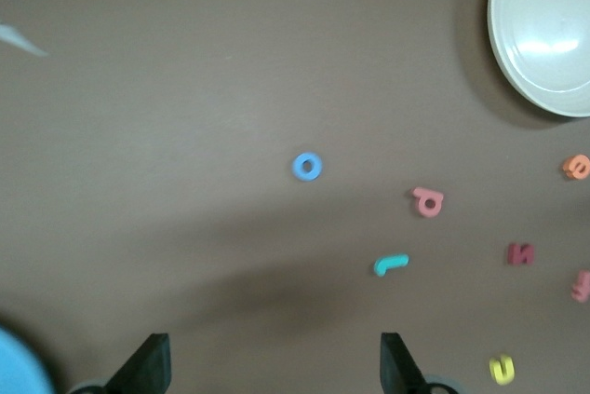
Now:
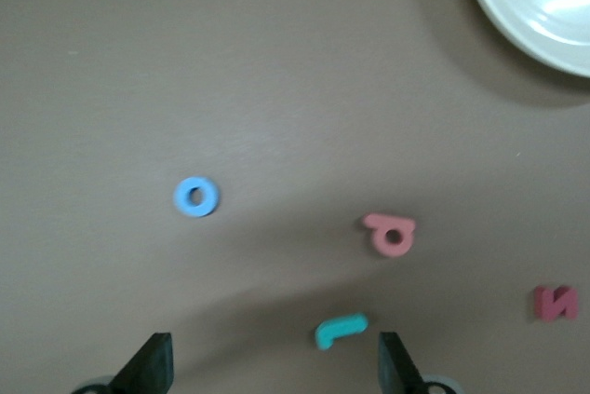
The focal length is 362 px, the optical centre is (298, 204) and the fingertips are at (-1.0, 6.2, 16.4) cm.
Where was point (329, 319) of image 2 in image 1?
[384, 255]
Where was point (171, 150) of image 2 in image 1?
[292, 132]
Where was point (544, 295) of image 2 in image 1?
[515, 249]
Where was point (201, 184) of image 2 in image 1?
[311, 158]
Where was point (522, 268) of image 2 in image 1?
[503, 230]
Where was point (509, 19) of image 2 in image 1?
[508, 64]
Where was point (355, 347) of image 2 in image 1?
[398, 276]
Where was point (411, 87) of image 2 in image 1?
[446, 104]
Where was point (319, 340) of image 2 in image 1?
[377, 269]
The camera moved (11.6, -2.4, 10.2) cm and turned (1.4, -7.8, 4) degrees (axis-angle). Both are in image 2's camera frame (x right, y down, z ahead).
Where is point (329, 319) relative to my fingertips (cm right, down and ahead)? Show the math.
Same point in image 1: (384, 255)
Lens distortion: small
Without the rotation = (384, 255) rotated by (-1.4, 7.8, -4) degrees = (442, 258)
Shift in x = 442 − 329 = 113 px
Pixels from centre = 442 − 298 = 144 px
Depth = (focal length × move right − pixels from centre × move ahead) / shift = (362 × 11.6 − 144 × 10.2) / 113 = (4199.2 − 1468.8) / 113 = 2730.4 / 113 = 24.2 cm
Right of the camera = (x − centre x) × depth / focal length = (329 − 298) × 24.2 / 362 = 2.1 cm
Down from the camera = (y − centre y) × depth / focal length = (319 − 204) × 24.2 / 362 = 7.7 cm
Offset = (right, down, depth) − fingertips = (2.1, 7.7, 24.2) − (-1.0, 6.2, 16.4) = (3.1, 1.5, 7.8) cm
Between the fingers? no
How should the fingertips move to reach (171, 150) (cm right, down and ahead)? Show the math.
Same point in image 1: (292, 132)
Lens distortion: small
Without the rotation = (292, 132) rotated by (-1.4, 7.8, -4) degrees = (337, 140)
Shift in x = 337 − 171 = 166 px
Pixels from centre = 337 − 298 = 39 px
Depth = (focal length × move right − pixels from centre × move ahead) / shift = (362 × 11.6 − 39 × 10.2) / 166 = (4199.2 − 397.8) / 166 = 3801.4 / 166 = 22.9 cm
Right of the camera = (x − centre x) × depth / focal length = (171 − 298) × 22.9 / 362 = -8.0 cm
Down from the camera = (y − centre y) × depth / focal length = (150 − 204) × 22.9 / 362 = -3.4 cm
Offset = (right, down, depth) − fingertips = (-8.0, -3.4, 22.9) − (-1.0, 6.2, 16.4) = (-7.0, -9.6, 6.5) cm
Between the fingers? no
